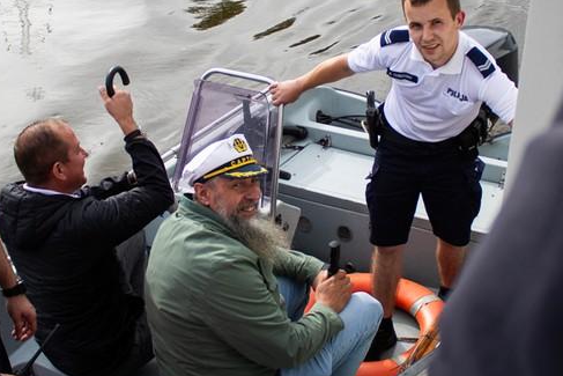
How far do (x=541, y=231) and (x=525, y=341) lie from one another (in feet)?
0.23

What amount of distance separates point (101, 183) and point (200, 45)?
8340 millimetres

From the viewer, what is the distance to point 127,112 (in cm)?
333

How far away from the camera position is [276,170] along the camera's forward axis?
4045mm

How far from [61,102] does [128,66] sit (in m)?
1.24

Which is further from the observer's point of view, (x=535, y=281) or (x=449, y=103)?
(x=449, y=103)

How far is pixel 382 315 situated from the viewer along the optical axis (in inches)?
139

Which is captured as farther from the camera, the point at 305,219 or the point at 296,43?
the point at 296,43

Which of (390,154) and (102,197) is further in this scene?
(390,154)

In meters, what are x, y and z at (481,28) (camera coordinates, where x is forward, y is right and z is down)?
(6.46, 1.58, -1.26)

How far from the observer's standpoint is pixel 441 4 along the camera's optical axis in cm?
353

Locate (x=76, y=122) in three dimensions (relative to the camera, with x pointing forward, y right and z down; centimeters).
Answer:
(957, -236, -76)

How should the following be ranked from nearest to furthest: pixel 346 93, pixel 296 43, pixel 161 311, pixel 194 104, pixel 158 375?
pixel 161 311
pixel 158 375
pixel 194 104
pixel 346 93
pixel 296 43

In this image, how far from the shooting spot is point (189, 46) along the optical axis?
450 inches

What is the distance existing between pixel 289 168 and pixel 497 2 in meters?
8.77

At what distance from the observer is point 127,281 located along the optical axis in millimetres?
3583

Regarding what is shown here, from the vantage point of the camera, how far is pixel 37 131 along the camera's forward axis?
299 centimetres

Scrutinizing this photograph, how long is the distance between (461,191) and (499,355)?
3.42 m

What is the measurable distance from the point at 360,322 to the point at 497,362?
9.32ft

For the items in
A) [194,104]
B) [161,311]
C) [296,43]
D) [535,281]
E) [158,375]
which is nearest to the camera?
[535,281]

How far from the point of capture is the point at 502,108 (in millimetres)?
3609

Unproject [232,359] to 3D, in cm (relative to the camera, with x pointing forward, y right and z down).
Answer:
(291, -17, 59)

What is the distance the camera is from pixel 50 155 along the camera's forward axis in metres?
2.97
